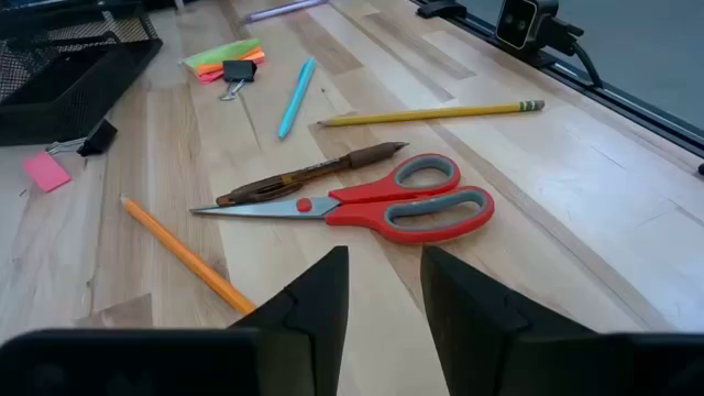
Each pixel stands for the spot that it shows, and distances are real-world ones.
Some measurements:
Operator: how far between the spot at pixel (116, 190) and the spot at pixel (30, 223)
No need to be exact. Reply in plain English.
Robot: It comes to 2 inches.
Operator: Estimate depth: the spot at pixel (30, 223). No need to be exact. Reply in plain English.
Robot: It's 10 inches away.
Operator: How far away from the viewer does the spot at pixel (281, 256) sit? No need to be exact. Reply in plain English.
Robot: The camera is 9 inches from the spot at pixel (281, 256).
